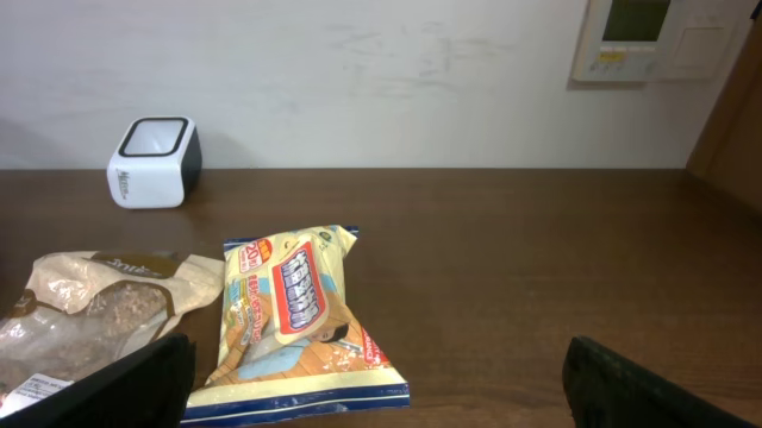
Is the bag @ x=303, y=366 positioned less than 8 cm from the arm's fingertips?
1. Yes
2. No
2.
